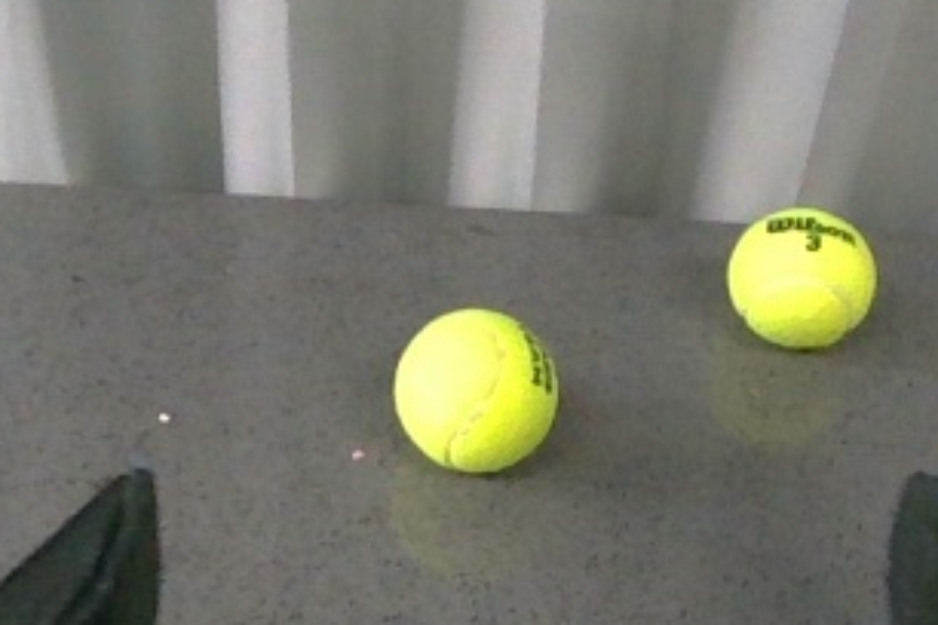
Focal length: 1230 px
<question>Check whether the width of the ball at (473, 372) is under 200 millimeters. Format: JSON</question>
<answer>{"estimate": true}</answer>
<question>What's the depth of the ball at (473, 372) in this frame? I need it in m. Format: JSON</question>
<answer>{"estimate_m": 0.48}</answer>
